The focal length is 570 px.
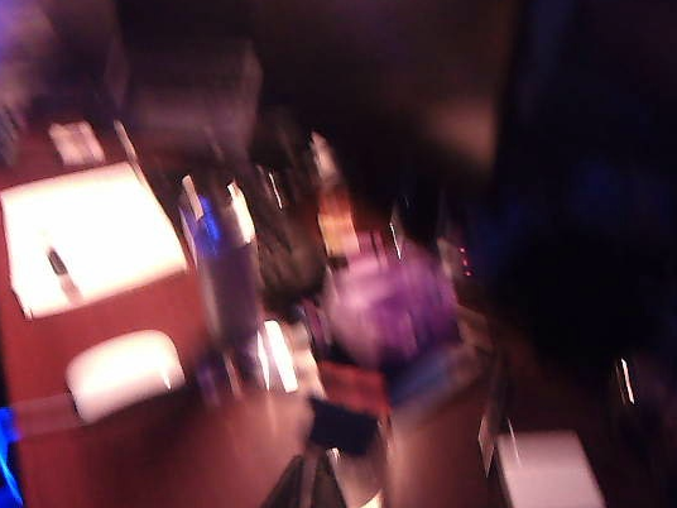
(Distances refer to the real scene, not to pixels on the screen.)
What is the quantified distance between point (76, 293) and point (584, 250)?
2.266 feet

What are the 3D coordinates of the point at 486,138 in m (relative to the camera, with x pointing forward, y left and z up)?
(0.666, -0.174, 0.136)

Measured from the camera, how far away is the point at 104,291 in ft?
2.636

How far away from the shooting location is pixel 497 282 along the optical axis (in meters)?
0.783

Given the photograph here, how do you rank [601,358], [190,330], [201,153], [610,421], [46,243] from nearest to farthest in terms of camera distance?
[610,421]
[601,358]
[190,330]
[46,243]
[201,153]

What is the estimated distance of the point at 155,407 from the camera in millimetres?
640

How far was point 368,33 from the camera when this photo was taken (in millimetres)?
771

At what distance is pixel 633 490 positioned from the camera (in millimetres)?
540

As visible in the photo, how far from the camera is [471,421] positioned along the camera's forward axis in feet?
2.012

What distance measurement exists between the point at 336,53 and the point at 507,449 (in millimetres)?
591

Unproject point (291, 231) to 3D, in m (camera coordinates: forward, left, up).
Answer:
(0.863, 0.071, 0.033)

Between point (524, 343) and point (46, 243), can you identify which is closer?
point (524, 343)

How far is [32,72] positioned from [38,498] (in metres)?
1.076

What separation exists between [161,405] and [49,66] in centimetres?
99.0

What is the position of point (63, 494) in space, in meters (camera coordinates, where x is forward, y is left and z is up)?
(0.554, 0.256, -0.225)

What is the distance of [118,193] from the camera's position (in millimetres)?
1023

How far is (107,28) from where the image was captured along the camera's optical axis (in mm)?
1215

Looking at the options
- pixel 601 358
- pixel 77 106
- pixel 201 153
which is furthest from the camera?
pixel 77 106

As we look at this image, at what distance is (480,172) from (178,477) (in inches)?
18.59

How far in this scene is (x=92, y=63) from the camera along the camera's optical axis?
1.273 meters

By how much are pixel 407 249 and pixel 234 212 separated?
1.141 ft

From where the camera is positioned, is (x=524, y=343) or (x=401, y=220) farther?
(x=401, y=220)

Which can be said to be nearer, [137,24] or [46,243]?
[46,243]
